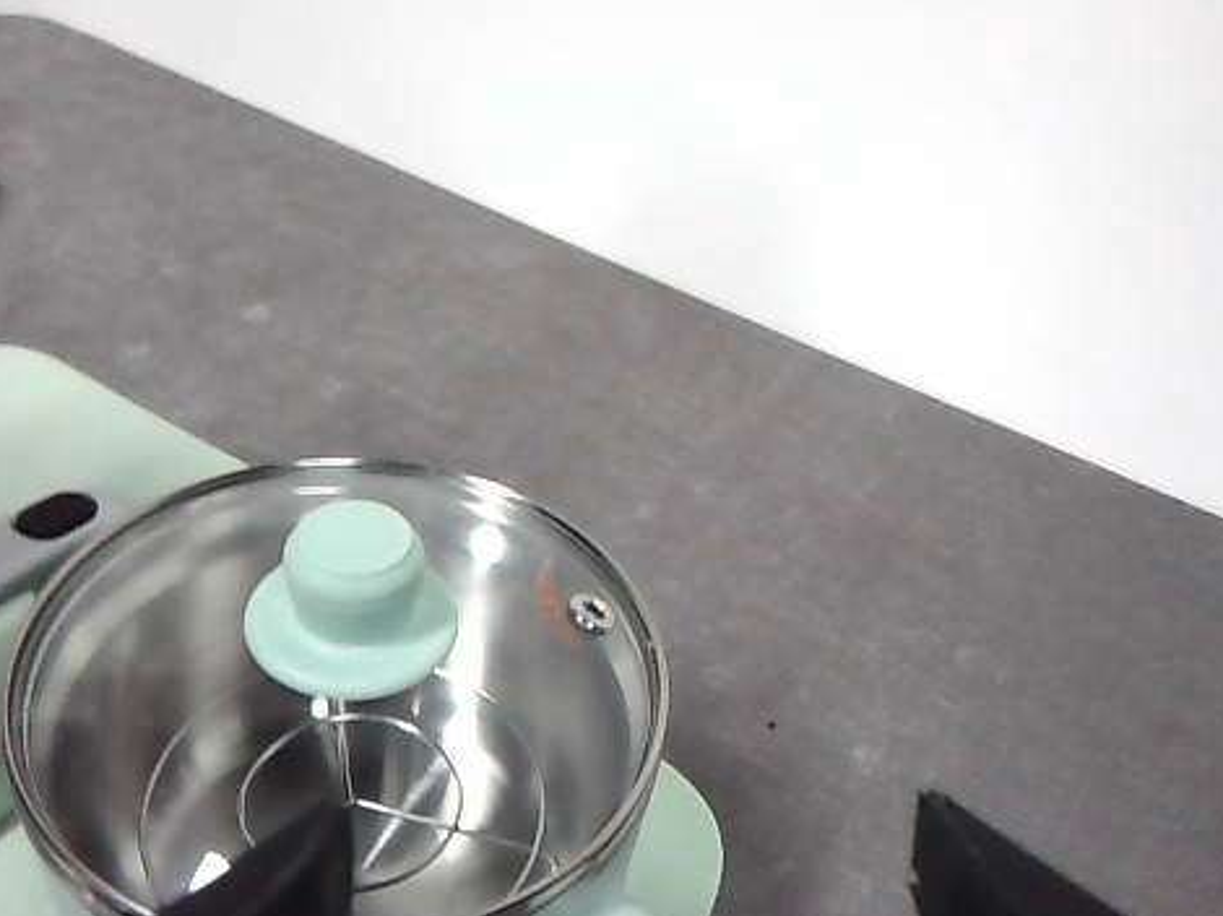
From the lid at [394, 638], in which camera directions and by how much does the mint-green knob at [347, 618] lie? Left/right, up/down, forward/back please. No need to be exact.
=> 9 mm to the left / 5 mm up / 9 mm back
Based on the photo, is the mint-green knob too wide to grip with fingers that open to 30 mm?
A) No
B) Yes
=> B)
